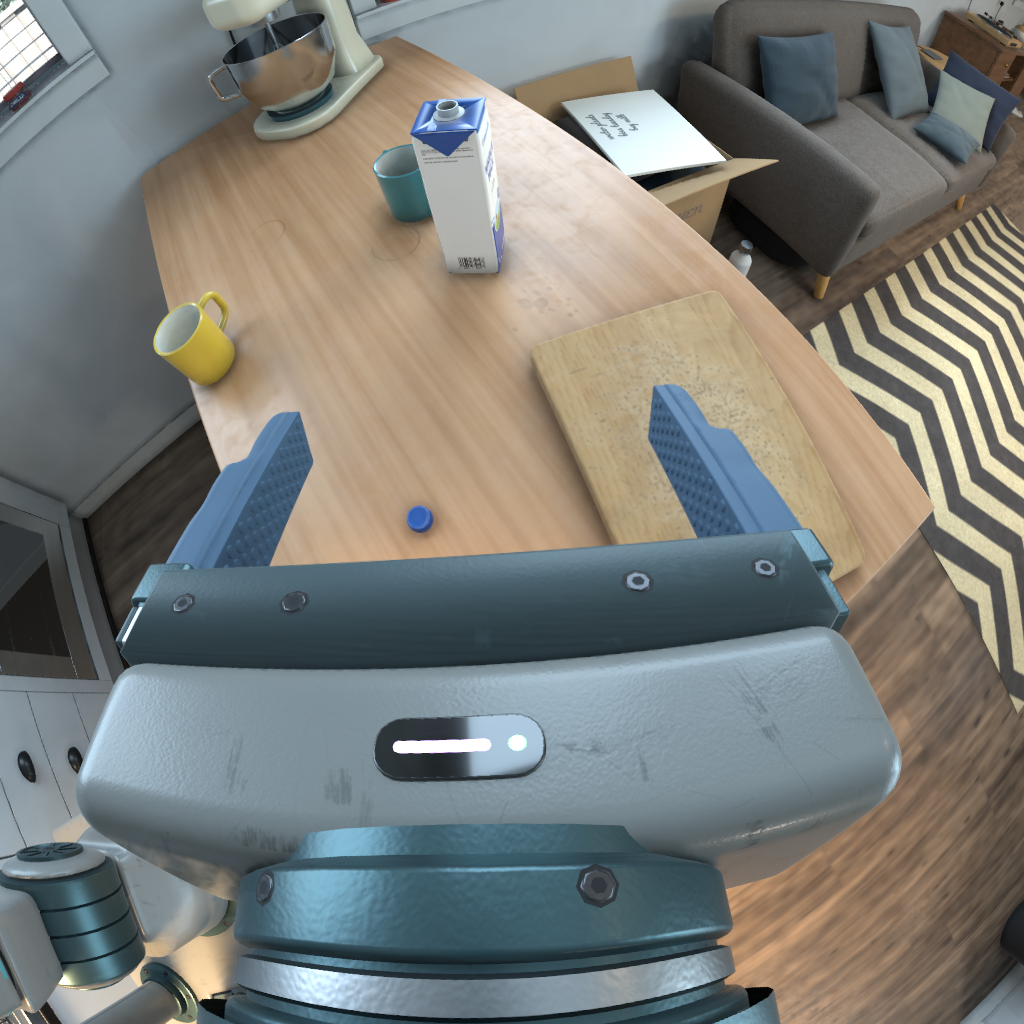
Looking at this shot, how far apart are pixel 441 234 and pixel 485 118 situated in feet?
0.505

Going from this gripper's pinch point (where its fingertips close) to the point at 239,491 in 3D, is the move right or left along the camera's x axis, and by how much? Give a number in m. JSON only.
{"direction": "left", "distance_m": 0.057}

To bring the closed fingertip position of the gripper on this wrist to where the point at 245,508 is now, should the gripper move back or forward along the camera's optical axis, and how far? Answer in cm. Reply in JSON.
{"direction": "back", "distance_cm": 4.6}

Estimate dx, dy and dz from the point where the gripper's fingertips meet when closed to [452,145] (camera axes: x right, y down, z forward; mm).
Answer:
(-46, -326, 256)

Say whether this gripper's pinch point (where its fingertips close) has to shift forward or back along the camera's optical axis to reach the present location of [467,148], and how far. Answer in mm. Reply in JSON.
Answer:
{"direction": "forward", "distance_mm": 260}

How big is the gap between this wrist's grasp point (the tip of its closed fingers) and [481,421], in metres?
0.402

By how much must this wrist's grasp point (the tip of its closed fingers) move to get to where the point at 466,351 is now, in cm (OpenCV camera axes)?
(-4.1, -15.7, 42.1)

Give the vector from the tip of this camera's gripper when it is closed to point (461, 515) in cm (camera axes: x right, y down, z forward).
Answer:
(-4.0, 3.2, 36.9)

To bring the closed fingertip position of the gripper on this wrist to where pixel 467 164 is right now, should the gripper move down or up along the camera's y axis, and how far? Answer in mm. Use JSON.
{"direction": "up", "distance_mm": 319}

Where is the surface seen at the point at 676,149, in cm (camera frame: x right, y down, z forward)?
(44.7, -98.5, 113.3)

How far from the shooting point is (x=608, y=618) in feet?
0.223

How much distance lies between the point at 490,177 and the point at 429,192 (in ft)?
0.222

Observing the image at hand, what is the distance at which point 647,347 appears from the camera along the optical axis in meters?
0.542

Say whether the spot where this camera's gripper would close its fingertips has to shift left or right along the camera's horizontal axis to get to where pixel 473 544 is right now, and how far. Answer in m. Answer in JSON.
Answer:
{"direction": "left", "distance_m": 0.027}

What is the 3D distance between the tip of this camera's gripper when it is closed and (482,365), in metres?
0.437

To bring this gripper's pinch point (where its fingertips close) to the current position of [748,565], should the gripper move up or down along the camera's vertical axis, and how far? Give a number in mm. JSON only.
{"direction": "down", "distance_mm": 36}

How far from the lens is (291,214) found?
68.6cm

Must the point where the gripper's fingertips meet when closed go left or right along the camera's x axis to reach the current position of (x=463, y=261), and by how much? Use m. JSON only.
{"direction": "left", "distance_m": 0.049}

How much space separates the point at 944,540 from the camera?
131.3cm

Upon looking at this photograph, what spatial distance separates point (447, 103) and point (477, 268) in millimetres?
224
